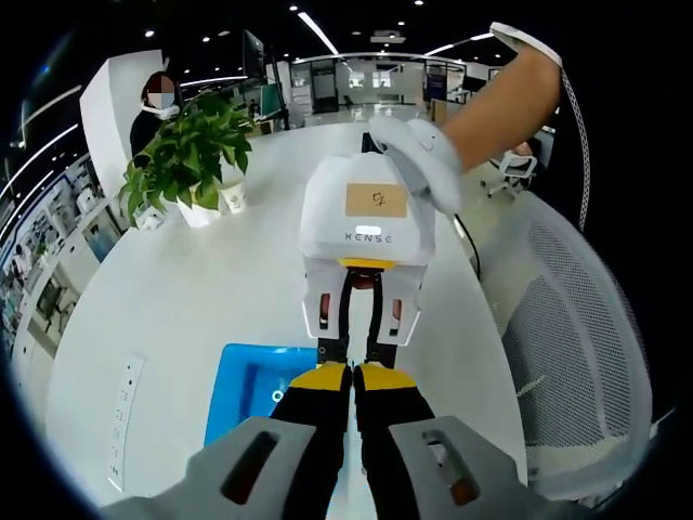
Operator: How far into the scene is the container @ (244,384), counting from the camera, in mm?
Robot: 234 millimetres
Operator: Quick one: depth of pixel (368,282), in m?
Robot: 0.169 metres
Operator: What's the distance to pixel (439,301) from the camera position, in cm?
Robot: 31.4 centimetres
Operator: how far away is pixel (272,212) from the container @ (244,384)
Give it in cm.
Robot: 40.9 centimetres
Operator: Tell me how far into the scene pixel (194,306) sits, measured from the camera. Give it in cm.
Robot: 33.4 centimetres
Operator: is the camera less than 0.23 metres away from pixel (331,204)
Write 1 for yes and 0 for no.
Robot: 1
